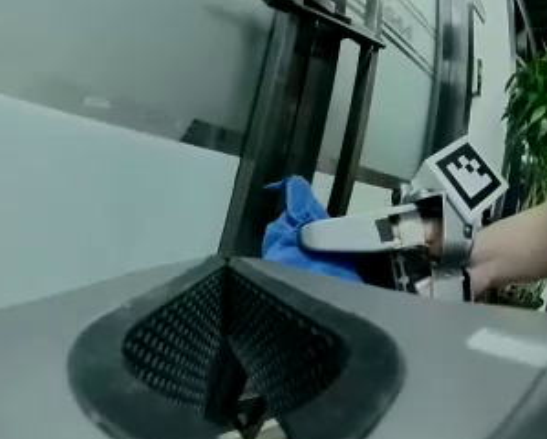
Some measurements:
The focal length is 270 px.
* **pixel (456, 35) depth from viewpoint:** 37.4 inches
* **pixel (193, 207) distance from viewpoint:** 20.3 inches
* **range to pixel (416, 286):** 9.3 inches
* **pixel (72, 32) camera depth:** 11.2 inches
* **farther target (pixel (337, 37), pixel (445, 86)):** pixel (445, 86)
